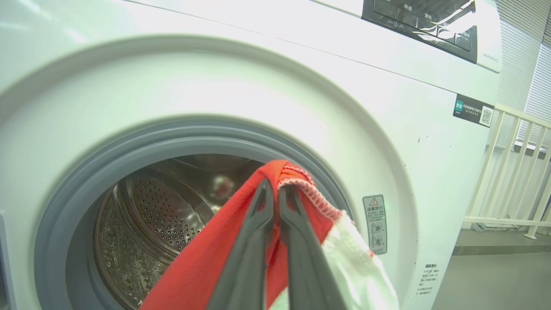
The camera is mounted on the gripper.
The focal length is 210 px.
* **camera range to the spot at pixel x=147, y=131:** 16.6 cm
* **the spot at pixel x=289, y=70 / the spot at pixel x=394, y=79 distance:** 10.2 cm
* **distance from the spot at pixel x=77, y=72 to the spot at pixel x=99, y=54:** 2.2 cm
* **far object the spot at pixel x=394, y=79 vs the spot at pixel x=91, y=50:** the spot at pixel x=394, y=79
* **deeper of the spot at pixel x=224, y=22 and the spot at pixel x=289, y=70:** the spot at pixel x=289, y=70
